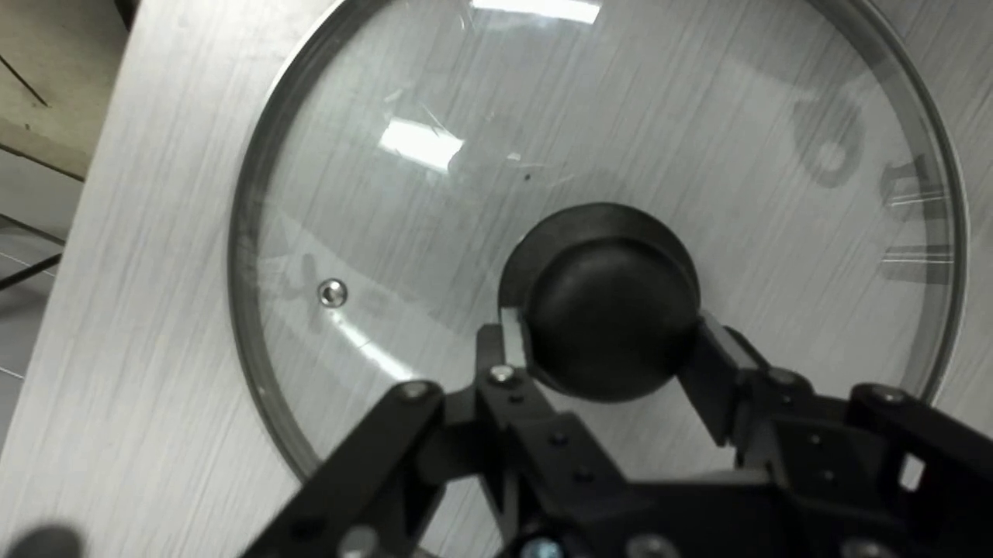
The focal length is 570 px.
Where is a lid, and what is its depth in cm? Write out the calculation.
Pixel: (732, 115)
Edge pixels: (231, 249), (954, 159)
Apparent span = √((954 − 231)² + (249 − 159)²) = 729 px
Physical span ≈ 25.5 cm
Depth = focal length × physical span / apparent span = 570 × 25.5 / 729 = 19.9 cm
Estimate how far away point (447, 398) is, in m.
0.123
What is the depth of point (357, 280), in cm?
21.2
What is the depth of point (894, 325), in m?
0.210
